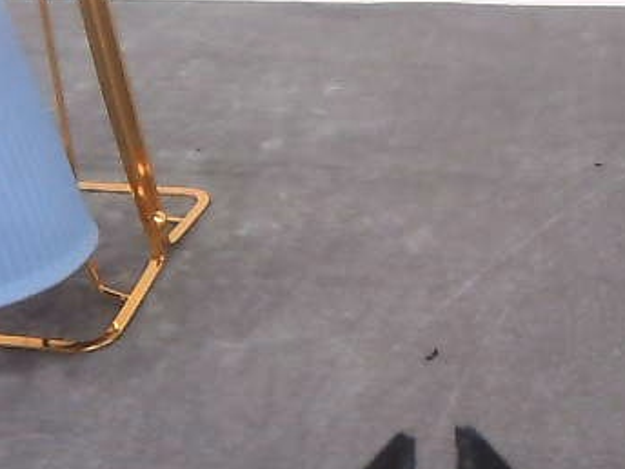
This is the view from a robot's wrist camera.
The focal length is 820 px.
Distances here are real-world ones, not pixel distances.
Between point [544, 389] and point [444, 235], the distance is 4.4 inches.
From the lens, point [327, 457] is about 10.7 inches away.
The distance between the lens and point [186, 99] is 21.6 inches.
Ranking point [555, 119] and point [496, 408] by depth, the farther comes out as point [555, 119].
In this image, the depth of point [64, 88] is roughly 22.7 inches.
